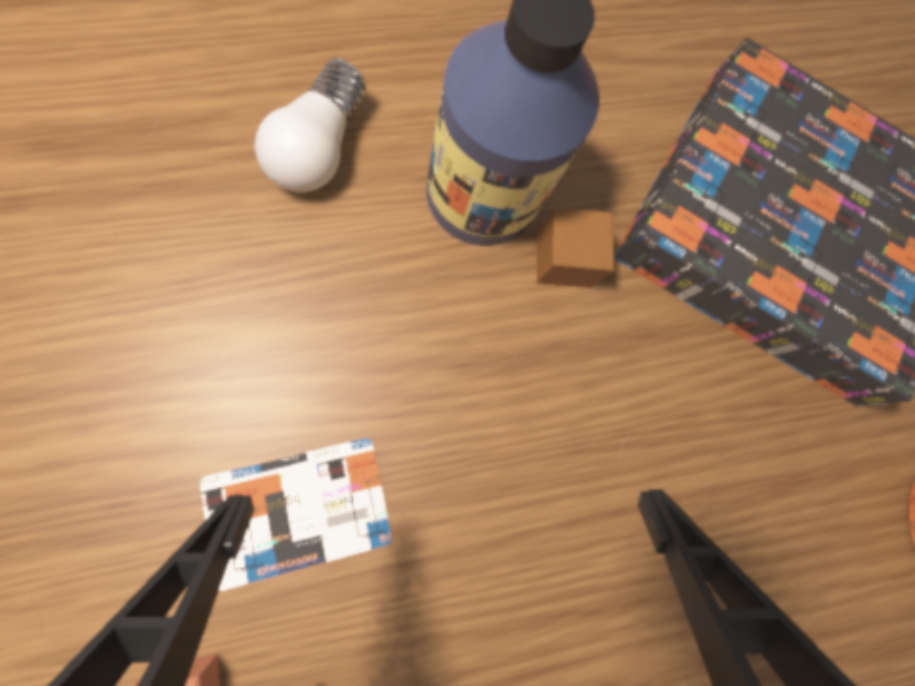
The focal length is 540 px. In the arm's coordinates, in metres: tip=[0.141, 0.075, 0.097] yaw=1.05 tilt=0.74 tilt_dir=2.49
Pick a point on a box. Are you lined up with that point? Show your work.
Box: pixel (799, 228)
Spot straight below the gripper: (414, 475)
Error right in the picture: about 0.212 m
Error up in the picture: about 0.132 m
Picture right, in the arm's axes = (cos(yaw), sin(yaw)) = (cos(1.05), sin(1.05)) = (0.498, 0.867)
Picture up, in the arm's axes = (-sin(yaw), cos(yaw)) = (-0.867, 0.498)
Move = error right * picture right + error up * picture up = 0.212 * (0.498, 0.867) + 0.132 * (-0.867, 0.498) = (-0.009, 0.250) m
Goal = tip + move = (0.141, 0.075) + (-0.009, 0.250) = (0.132, 0.325) m
Distance to move = sqrt((-0.009)^2 + 0.250^2) = 0.250 m
Lined up (within 0.02 m)? 0.250 >= 0.02, so no
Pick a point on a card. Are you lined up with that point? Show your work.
Card: pixel (304, 511)
Spot straight below the gripper: (414, 475)
Error right in the picture: about -0.055 m
Error up in the picture: about -0.017 m
Picture right, in the arm's axes = (cos(yaw), sin(yaw)) = (cos(1.05), sin(1.05)) = (0.498, 0.867)
Picture up, in the arm's axes = (-sin(yaw), cos(yaw)) = (-0.867, 0.498)
Move = error right * picture right + error up * picture up = -0.055 * (0.498, 0.867) + (-0.017) * (-0.867, 0.498) = (-0.013, -0.056) m
Goal = tip + move = (0.141, 0.075) + (-0.013, -0.056) = (0.128, 0.019) m
Distance to move = sqrt((-0.013)^2 + (-0.056)^2) = 0.057 m
Lined up (within 0.02 m)? 0.057 >= 0.02, so no
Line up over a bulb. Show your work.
Bulb: pixel (310, 130)
Spot straight below the gripper: (414, 475)
Error right in the picture: about -0.056 m
Error up in the picture: about 0.171 m
Picture right, in the arm's axes = (cos(yaw), sin(yaw)) = (cos(1.05), sin(1.05)) = (0.498, 0.867)
Picture up, in the arm's axes = (-sin(yaw), cos(yaw)) = (-0.867, 0.498)
Move = error right * picture right + error up * picture up = -0.056 * (0.498, 0.867) + 0.171 * (-0.867, 0.498) = (-0.176, 0.037) m
Goal = tip + move = (0.141, 0.075) + (-0.176, 0.037) = (-0.035, 0.112) m
Distance to move = sqrt((-0.176)^2 + 0.037^2) = 0.180 m
Lined up to begin with (within 0.02 m)? 0.180 >= 0.02, so no
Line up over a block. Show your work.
Block: pixel (575, 247)
Spot straight below the gripper: (414, 475)
Error right in the picture: about 0.083 m
Error up in the picture: about 0.117 m
Picture right, in the arm's axes = (cos(yaw), sin(yaw)) = (cos(1.05), sin(1.05)) = (0.498, 0.867)
Picture up, in the arm's axes = (-sin(yaw), cos(yaw)) = (-0.867, 0.498)
Move = error right * picture right + error up * picture up = 0.083 * (0.498, 0.867) + 0.117 * (-0.867, 0.498) = (-0.060, 0.130) m
Goal = tip + move = (0.141, 0.075) + (-0.060, 0.130) = (0.081, 0.205) m
Distance to move = sqrt((-0.060)^2 + 0.130^2) = 0.143 m
Lined up to begin with (within 0.02 m)? 0.143 >= 0.02, so no
